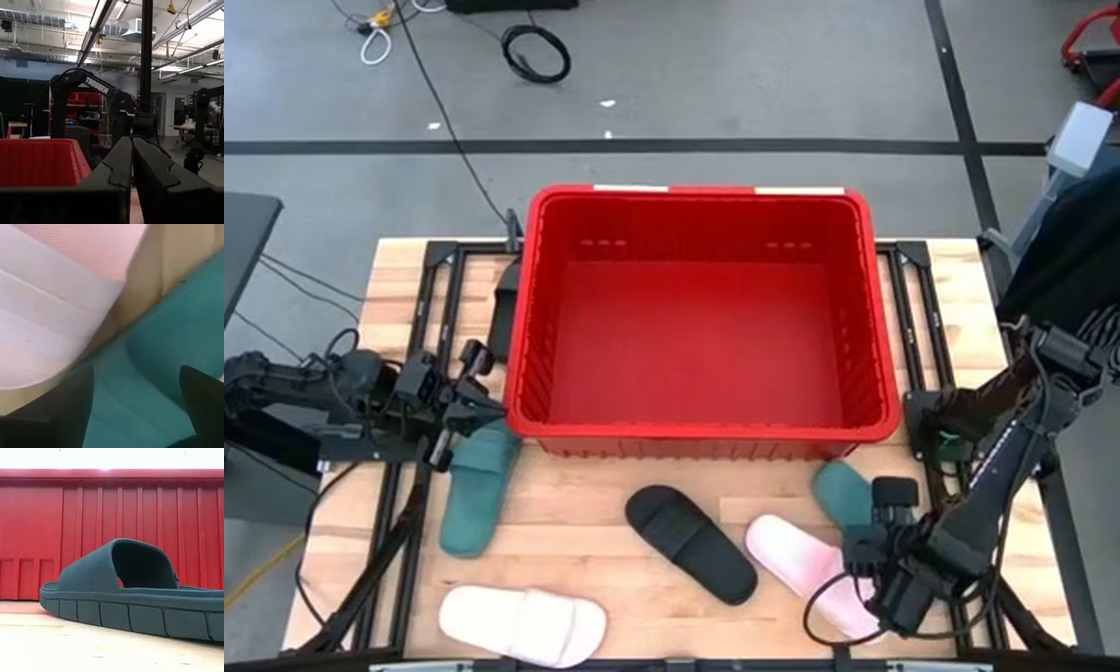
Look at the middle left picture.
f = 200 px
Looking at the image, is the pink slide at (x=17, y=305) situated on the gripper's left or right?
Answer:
left
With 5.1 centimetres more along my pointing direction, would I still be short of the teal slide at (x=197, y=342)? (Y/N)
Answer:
Y
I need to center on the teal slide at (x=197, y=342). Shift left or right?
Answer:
right
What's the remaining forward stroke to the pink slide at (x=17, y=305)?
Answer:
about 0.013 metres
